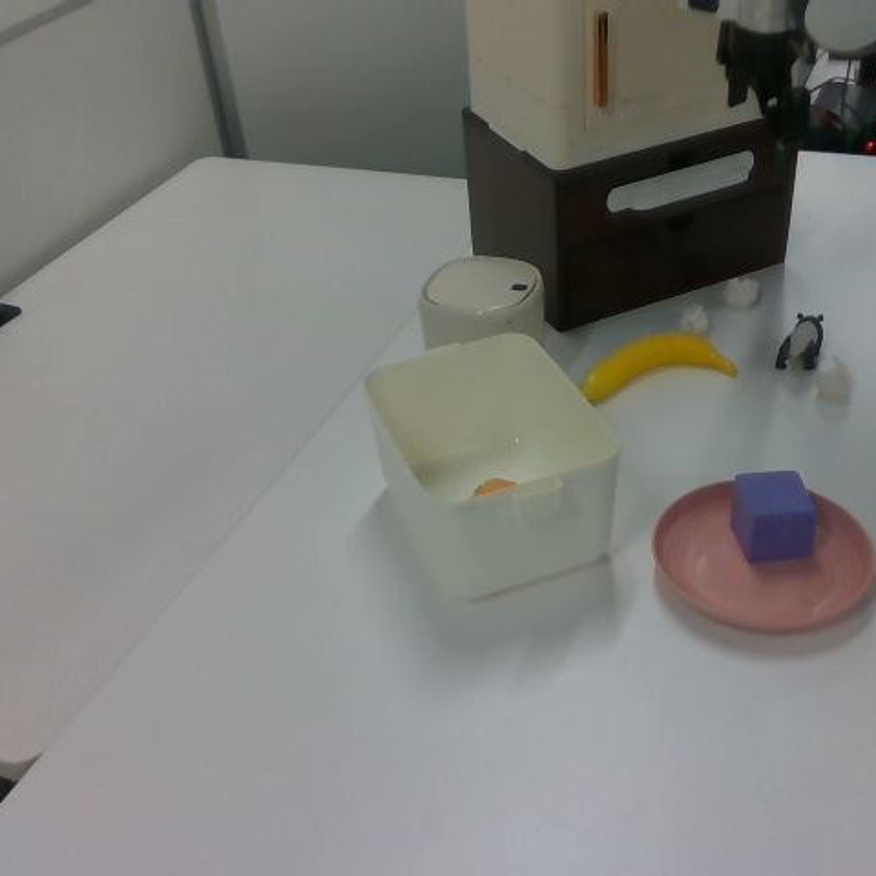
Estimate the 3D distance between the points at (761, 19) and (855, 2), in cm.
16.3
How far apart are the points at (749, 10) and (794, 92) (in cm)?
10.7
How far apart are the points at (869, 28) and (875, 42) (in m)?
0.021
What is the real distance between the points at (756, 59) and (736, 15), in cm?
5.7
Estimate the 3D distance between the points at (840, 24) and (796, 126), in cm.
24.1
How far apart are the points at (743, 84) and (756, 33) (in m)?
0.152
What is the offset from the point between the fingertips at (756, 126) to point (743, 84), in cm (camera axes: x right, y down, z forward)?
-1.4, -4.7, 0.1
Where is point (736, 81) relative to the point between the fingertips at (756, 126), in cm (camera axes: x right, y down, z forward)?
-2.4, -4.8, -0.8
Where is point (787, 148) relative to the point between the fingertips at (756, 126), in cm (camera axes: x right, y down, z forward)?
2.3, 3.5, -4.2
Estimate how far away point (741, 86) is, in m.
1.242
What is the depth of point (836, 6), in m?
0.914
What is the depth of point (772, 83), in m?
1.134
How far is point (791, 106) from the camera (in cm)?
112.3
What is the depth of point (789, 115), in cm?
113.1
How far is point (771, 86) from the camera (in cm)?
114.1
